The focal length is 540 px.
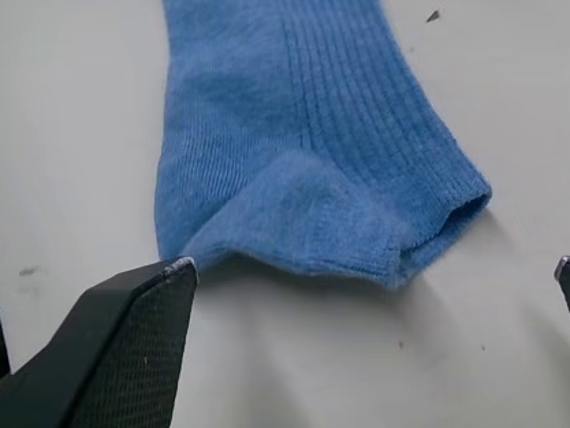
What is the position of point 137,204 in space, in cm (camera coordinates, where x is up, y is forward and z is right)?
(0.3, 16.3, -4.3)

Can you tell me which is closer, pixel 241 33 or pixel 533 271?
pixel 533 271

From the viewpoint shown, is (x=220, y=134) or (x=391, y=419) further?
(x=220, y=134)

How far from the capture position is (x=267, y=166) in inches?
6.08

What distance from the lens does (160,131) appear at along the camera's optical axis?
0.174 metres

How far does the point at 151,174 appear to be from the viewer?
0.167m

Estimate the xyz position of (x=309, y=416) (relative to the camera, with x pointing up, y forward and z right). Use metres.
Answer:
(-0.048, 0.128, 0.006)

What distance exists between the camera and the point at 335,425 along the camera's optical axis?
12.6cm

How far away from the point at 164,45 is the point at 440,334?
0.444 ft

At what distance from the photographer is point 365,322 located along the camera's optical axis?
0.135 meters

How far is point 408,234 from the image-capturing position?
13.6 cm

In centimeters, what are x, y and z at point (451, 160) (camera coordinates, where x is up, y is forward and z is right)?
(1.5, 14.6, 4.7)

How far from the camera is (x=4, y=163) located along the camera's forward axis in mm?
181

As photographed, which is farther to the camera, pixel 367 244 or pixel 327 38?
pixel 327 38

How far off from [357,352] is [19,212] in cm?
11.2

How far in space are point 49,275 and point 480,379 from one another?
122 mm

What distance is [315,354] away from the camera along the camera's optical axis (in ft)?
0.437

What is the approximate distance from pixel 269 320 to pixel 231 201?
34mm

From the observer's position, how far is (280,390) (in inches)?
5.16

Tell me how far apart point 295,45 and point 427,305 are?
9.5cm

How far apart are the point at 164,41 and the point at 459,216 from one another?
12.0cm
